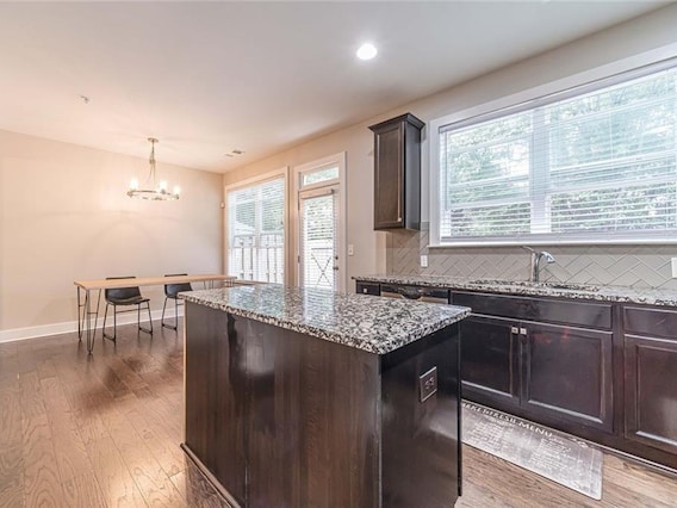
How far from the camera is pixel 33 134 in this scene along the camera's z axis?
4105 millimetres

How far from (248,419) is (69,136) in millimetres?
4897

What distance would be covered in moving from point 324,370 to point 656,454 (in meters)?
2.06

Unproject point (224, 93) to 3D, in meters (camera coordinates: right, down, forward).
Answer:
(-1.15, -1.60, 3.19)

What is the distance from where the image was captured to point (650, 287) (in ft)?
7.35

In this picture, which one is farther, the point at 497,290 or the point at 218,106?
the point at 218,106

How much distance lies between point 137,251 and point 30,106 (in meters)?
2.41

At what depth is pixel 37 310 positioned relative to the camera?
421 cm

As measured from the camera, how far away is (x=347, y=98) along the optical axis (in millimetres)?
3356

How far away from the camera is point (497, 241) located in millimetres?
2953

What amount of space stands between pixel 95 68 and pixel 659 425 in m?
4.64

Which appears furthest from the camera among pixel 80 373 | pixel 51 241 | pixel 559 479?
pixel 51 241

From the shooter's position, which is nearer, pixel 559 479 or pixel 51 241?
pixel 559 479

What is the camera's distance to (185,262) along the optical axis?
5836mm

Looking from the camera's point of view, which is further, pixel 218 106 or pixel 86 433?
pixel 218 106

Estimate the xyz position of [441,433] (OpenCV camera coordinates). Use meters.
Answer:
(0.40, 0.70, 1.28)

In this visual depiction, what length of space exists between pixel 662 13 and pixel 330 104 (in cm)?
253

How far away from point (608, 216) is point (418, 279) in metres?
1.40

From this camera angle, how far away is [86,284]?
3.83 metres

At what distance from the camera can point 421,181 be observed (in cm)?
337

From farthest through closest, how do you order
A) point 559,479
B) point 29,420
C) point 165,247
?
point 165,247 > point 29,420 > point 559,479

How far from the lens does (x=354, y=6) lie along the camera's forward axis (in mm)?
2123

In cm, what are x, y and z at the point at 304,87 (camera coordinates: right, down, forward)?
(-34, -161, 313)
